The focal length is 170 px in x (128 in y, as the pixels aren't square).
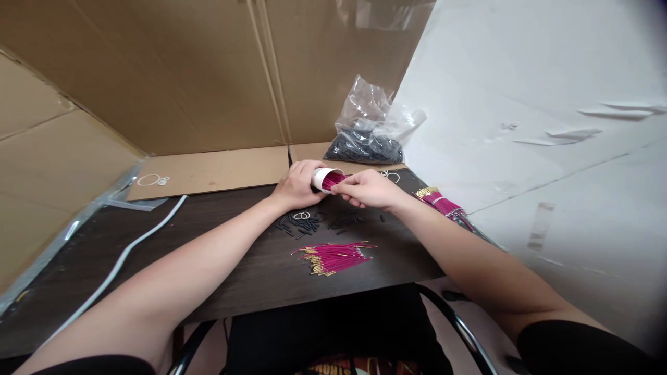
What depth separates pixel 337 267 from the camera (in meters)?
0.282

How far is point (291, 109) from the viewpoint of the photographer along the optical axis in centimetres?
42.6

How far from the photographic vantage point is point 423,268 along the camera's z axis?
291 mm

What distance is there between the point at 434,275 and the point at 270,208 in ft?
1.082

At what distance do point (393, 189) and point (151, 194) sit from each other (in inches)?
20.94

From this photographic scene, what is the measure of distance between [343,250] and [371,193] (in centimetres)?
14.9

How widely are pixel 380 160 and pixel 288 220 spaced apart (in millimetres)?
317

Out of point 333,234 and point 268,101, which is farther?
point 268,101

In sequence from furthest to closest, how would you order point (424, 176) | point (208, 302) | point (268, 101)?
point (424, 176) → point (268, 101) → point (208, 302)

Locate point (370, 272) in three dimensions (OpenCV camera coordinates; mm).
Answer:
(74, 188, 282)

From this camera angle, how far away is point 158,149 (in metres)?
0.451

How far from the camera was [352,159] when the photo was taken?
1.502 feet

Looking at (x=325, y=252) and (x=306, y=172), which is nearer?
(x=325, y=252)

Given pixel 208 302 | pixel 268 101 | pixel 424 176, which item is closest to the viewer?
pixel 208 302

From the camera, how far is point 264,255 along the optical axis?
0.302 metres

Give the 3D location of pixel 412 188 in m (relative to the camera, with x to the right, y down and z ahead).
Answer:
(0.232, 0.000, 0.450)

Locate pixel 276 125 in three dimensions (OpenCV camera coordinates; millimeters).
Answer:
(-141, -230, 461)

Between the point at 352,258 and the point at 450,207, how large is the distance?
25.0 centimetres

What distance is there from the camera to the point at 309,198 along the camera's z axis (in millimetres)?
352

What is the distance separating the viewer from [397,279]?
0.278 metres

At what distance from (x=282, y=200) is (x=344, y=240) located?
161 millimetres

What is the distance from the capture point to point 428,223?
0.805 feet
